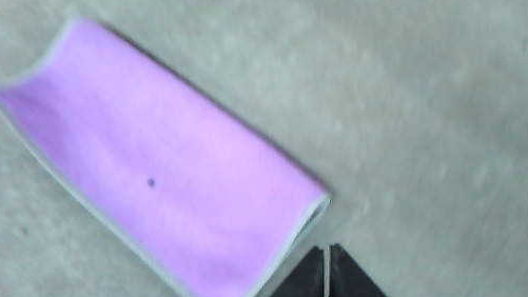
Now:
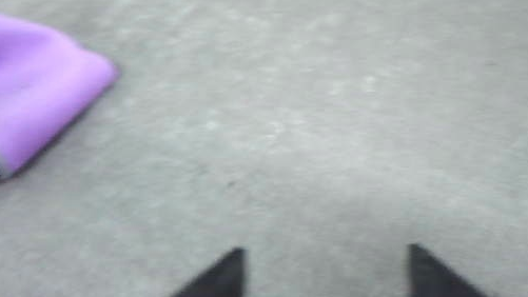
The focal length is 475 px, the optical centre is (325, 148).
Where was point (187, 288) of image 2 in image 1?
on the gripper
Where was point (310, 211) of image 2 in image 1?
out of view
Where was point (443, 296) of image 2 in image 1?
on the gripper
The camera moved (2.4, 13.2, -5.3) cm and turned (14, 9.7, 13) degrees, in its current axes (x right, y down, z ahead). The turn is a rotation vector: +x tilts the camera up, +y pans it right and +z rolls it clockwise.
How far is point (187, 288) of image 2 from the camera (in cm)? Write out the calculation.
Same point in image 1: it moves with the camera, so can't triangulate
Depth ≈ 10.0 cm
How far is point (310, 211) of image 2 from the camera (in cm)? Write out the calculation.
Same point in image 1: out of view, so can't triangulate
Depth ≈ 34.0 cm
